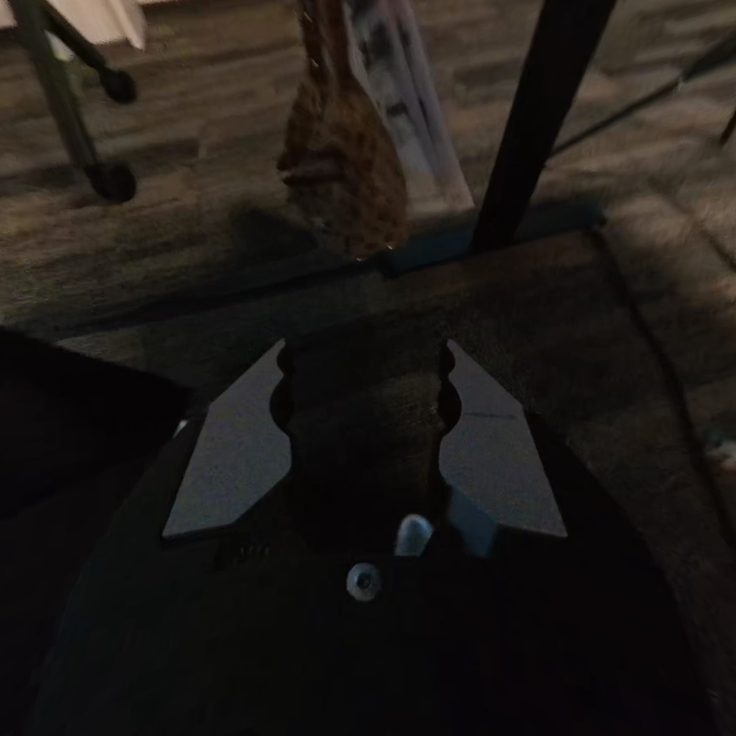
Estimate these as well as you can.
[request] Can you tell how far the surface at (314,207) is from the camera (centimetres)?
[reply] 49.4 centimetres or so.
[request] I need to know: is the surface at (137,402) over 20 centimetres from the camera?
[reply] Yes.
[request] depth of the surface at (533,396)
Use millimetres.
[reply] I'd say 587 millimetres.
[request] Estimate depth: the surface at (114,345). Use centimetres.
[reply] Around 70.1 centimetres.
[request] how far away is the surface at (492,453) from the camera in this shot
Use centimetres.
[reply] Looks like 7.7 centimetres.
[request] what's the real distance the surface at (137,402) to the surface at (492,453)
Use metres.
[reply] About 0.403 metres apart.
